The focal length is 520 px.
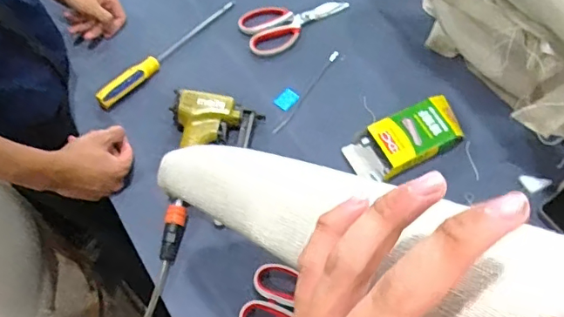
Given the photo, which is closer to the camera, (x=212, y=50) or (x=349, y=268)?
(x=349, y=268)

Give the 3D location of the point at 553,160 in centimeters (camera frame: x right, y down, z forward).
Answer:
(39.3, 0.3, 74.1)

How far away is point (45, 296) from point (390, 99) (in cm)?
69.1

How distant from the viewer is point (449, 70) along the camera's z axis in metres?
0.837

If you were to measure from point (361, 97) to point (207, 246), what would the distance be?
13.21 inches

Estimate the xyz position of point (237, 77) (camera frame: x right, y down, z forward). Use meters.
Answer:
(-0.072, -0.132, 0.839)

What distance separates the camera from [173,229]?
712mm

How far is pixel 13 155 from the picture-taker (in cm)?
65.0

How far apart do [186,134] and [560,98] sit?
52.2 cm

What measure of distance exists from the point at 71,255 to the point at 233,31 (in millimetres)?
689

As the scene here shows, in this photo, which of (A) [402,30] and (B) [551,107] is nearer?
(B) [551,107]

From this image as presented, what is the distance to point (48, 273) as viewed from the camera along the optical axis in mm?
959

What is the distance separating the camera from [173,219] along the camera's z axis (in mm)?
713

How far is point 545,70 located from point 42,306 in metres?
0.893

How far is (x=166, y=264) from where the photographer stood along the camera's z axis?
702mm

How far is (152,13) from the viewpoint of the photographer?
36.02 inches

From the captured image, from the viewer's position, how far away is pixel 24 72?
2.250 feet

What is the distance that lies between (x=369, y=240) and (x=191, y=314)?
55.9 cm

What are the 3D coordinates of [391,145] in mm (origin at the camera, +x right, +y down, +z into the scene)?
(161, -20, 754)

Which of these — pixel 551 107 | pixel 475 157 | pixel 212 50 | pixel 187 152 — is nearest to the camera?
pixel 187 152

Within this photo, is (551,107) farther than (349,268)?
Yes

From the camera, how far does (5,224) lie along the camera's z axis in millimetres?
936

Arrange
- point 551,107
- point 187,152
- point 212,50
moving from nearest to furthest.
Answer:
point 187,152, point 551,107, point 212,50
